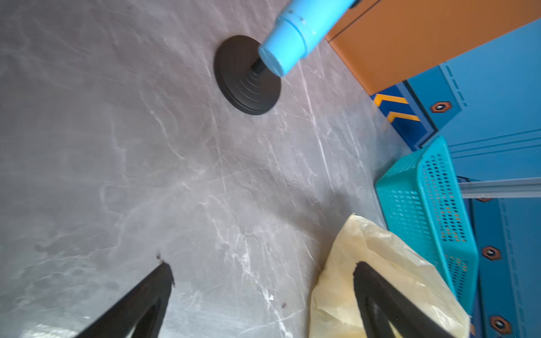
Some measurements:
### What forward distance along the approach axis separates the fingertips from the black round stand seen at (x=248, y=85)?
Approximately 9.4 inches

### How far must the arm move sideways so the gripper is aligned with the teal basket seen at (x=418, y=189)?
Right 12.2 inches

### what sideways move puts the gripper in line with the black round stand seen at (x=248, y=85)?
Left 0.9 inches

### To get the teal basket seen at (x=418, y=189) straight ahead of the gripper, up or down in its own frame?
Down

